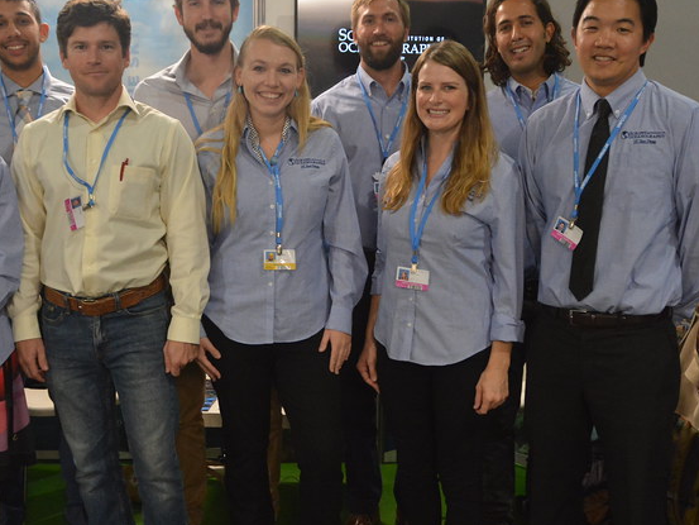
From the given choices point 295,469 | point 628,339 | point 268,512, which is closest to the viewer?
point 628,339

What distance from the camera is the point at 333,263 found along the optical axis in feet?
7.98

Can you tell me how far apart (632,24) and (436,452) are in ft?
4.07

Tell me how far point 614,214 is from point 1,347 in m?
1.63

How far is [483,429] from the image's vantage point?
2351 millimetres

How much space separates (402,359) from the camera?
7.56 ft

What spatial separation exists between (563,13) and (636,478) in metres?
8.51

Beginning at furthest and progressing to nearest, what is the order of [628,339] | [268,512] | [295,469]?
[295,469] → [268,512] → [628,339]

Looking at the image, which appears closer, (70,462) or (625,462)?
(625,462)

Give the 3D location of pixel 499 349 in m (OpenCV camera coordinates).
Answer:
(0.40, 0.23, 2.25)

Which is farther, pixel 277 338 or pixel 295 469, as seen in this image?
pixel 295 469

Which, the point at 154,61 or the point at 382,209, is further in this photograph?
the point at 154,61

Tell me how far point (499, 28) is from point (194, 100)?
1.07 metres

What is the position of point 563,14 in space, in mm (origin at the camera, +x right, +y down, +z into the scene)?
(2421, -2803, 9735)

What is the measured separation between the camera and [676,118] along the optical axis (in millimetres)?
2048

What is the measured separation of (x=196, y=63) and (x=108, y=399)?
127 cm

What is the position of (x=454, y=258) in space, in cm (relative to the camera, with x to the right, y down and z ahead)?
(28, -1, 227)

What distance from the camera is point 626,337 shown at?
206 centimetres

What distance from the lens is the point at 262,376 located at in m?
2.41

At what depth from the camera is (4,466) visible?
2.31 meters

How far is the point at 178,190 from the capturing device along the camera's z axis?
2.28 metres

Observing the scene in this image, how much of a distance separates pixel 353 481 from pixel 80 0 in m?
1.86

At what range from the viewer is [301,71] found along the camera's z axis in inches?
94.0
